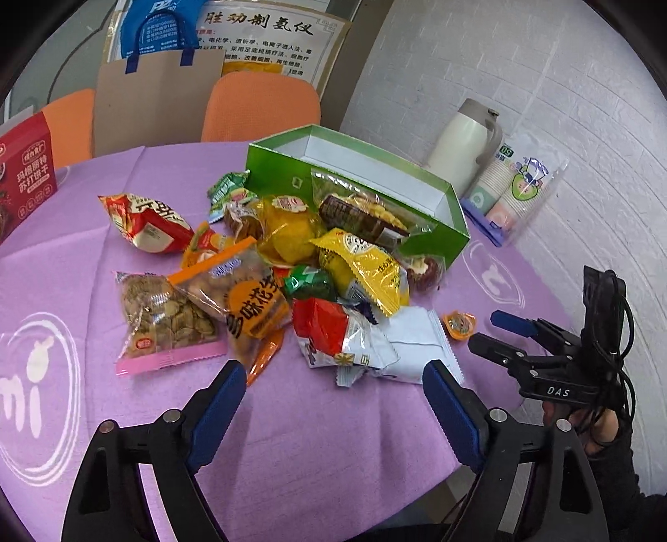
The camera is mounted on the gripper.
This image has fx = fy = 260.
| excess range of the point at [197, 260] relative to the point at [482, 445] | 11.5 centimetres |
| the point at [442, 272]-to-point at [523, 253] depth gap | 23.7 centimetres |
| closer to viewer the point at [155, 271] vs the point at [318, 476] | the point at [318, 476] |
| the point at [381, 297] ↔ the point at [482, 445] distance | 12.1 centimetres |
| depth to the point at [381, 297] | 17.0 centimetres |
